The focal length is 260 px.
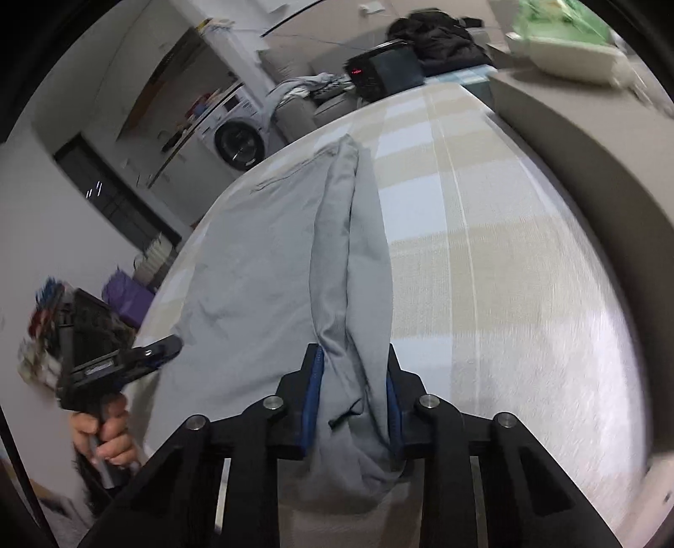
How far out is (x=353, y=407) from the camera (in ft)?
0.360

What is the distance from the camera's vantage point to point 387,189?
220 mm

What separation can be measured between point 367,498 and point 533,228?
7.02 inches

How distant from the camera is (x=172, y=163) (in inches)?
77.43

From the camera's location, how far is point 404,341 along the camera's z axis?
0.441 ft

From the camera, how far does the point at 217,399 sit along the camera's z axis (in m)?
0.176

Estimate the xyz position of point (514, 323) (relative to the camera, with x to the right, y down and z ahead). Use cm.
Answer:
(8.3, 1.6, 10.9)

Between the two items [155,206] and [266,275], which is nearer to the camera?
[266,275]

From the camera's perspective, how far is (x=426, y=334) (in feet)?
0.428

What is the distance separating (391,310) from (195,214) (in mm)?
3076

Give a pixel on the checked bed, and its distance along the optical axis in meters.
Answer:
[506,274], 0.125 meters

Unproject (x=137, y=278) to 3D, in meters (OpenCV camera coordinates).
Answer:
(-1.501, -0.090, 1.390)

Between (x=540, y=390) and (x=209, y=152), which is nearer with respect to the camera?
(x=540, y=390)

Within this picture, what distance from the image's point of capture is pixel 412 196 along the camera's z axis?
0.656 ft

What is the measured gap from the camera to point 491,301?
12.2 centimetres

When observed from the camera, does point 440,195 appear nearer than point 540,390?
No

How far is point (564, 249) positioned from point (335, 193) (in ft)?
0.594

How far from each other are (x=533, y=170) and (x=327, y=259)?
18.2 centimetres
